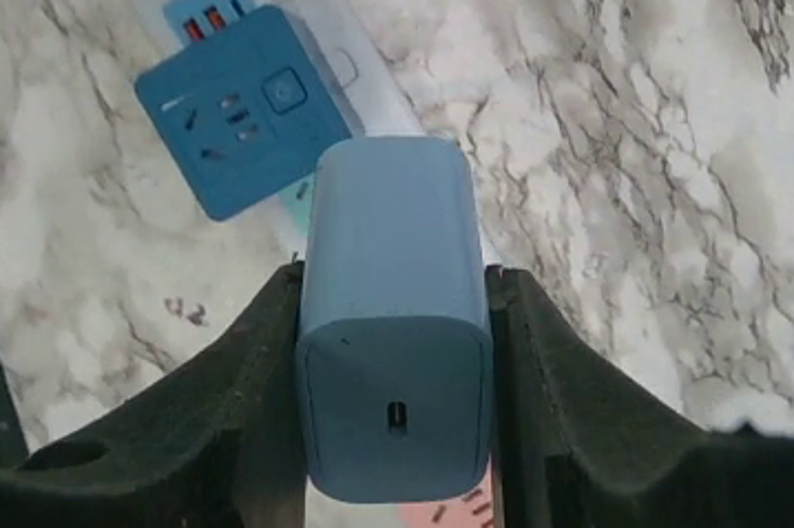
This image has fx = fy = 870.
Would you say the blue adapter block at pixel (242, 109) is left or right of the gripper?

Left.

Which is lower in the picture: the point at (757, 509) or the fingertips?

The point at (757, 509).

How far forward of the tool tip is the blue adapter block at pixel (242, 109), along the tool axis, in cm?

13.0 centimetres.

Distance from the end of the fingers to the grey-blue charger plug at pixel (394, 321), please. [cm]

3.3 centimetres.

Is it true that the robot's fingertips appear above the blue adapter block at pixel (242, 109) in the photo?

No.

